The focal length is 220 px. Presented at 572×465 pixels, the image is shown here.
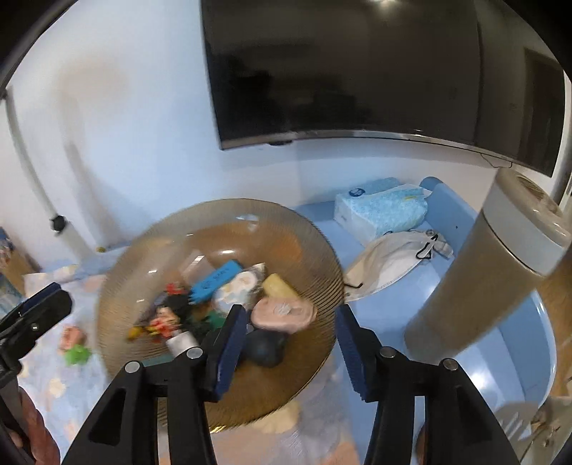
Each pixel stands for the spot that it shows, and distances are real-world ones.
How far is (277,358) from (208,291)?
0.125m

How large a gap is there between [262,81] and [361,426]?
1.092 feet

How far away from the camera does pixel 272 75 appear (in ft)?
0.504

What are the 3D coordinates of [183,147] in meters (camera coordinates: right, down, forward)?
(-0.155, -0.155, 0.274)

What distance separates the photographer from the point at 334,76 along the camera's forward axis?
158 mm

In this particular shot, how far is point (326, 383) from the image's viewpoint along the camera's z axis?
0.186 metres

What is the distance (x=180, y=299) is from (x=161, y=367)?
172 millimetres

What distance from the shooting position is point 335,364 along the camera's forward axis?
20.0 cm

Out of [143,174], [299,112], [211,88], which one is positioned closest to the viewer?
[211,88]

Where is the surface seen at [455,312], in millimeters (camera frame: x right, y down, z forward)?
(128, 46, 127)

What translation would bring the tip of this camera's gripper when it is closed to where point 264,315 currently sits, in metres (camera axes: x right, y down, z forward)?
(-0.023, 0.023, 0.072)

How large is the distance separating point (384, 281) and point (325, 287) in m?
0.103

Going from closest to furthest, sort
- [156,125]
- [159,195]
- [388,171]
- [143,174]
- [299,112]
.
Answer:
[299,112], [156,125], [143,174], [159,195], [388,171]

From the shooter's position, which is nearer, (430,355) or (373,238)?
(430,355)

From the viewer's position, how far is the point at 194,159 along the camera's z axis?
0.292 meters

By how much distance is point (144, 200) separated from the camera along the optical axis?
12.48 inches

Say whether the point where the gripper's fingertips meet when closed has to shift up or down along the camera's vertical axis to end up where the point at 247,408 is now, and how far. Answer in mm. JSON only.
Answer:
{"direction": "down", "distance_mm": 78}

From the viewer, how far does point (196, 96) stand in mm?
224

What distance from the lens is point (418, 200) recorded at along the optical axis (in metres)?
0.295

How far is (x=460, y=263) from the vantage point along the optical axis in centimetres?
12.1

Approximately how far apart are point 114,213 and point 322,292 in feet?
1.277

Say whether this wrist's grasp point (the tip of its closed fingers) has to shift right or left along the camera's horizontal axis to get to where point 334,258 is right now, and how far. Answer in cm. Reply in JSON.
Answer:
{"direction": "right", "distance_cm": 4.3}

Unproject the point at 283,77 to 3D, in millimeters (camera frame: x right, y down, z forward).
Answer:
(-4, -161, 156)

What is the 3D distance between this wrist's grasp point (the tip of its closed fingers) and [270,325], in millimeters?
73

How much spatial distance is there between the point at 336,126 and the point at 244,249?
18.9 centimetres

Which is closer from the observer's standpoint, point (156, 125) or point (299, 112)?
point (299, 112)

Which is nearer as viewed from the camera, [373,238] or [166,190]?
[373,238]
